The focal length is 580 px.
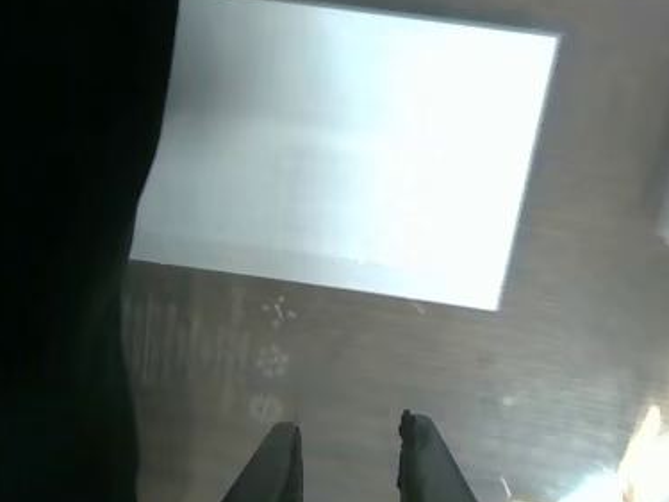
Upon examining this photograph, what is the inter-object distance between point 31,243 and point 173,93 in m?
0.058

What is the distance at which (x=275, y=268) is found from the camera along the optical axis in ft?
0.559

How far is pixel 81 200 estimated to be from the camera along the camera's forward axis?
0.160m

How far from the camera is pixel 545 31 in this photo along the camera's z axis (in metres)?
0.149

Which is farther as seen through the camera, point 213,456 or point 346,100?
point 213,456

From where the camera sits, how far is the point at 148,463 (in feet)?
0.626

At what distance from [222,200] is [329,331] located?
50 millimetres

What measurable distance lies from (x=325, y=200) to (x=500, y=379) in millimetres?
76

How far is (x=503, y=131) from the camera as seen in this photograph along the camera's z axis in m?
0.156

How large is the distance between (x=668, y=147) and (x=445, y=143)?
0.060 metres

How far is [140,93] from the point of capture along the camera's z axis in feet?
0.510

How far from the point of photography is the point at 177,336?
17.8cm

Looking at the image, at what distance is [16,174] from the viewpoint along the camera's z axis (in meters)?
0.156

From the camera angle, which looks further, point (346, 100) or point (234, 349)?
point (234, 349)

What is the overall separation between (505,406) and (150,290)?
0.114 m

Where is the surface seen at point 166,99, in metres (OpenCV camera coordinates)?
(-0.046, -0.042, 0.157)

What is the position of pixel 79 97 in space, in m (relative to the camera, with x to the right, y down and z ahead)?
(-0.069, -0.041, 0.153)

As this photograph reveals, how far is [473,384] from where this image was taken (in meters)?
0.178

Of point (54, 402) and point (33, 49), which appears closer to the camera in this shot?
point (33, 49)

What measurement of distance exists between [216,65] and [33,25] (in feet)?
0.159

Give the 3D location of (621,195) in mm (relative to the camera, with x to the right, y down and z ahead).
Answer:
(79, -15, 160)
